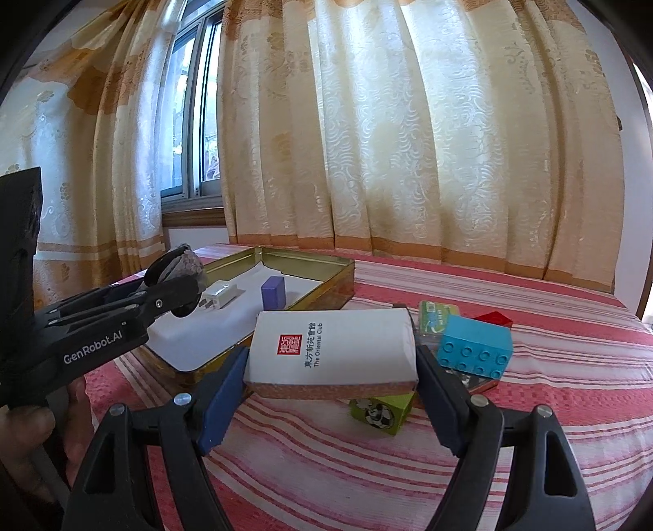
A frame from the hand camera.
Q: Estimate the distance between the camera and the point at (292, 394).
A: 4.1 inches
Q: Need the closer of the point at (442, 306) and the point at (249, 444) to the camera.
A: The point at (249, 444)
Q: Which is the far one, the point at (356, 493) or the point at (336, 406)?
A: The point at (336, 406)
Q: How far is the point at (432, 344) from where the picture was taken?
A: 8.8 inches
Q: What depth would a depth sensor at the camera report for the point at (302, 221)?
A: 23.6 inches
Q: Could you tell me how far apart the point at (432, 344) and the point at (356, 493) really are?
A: 6.2 inches
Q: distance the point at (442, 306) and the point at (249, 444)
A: 9.8 inches
